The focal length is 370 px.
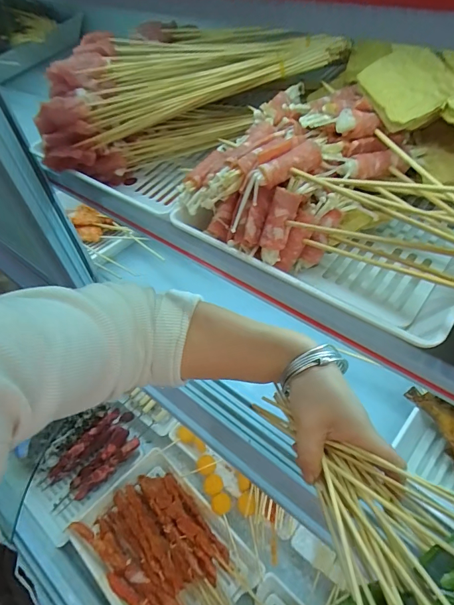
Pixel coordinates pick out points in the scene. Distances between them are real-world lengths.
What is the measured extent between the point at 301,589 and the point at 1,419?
60.8 cm

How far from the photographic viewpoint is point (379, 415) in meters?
0.477

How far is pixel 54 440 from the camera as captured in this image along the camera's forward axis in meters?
0.748

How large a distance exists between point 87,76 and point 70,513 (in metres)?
0.720

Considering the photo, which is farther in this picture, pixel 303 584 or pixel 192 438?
pixel 192 438

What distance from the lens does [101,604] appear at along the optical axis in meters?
0.585

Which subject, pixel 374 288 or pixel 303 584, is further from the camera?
pixel 303 584

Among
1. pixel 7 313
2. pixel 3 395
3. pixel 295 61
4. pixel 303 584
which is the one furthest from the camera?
pixel 303 584

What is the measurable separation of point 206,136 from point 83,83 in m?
0.153

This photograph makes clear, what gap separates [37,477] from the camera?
2.396ft

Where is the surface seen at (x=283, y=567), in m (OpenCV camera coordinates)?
(0.093, 0.440, 0.613)

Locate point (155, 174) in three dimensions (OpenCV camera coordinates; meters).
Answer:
(-0.084, -0.151, 0.435)

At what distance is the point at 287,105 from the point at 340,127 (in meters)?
0.058

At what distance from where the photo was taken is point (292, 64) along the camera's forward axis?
313 millimetres

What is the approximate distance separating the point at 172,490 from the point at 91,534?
0.149 m

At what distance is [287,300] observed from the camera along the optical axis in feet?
1.004

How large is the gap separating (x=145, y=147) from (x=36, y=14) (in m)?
0.445

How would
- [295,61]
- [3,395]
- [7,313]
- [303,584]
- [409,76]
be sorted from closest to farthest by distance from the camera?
[3,395] → [7,313] → [409,76] → [295,61] → [303,584]

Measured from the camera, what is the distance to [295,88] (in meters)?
0.320

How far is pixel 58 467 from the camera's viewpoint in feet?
2.375

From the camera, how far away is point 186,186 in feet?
1.073

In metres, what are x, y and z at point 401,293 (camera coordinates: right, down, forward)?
(0.136, -0.007, 0.289)

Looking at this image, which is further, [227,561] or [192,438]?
[192,438]
